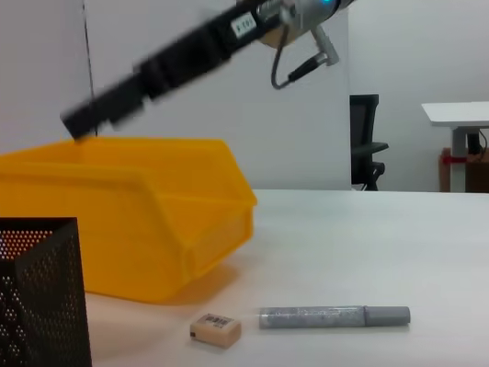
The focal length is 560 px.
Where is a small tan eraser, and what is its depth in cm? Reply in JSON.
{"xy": [219, 330], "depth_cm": 40.0}
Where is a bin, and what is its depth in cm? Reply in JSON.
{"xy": [161, 206], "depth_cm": 43.4}
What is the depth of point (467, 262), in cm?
52.5
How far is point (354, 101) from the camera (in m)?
1.800
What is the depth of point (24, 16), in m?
0.721
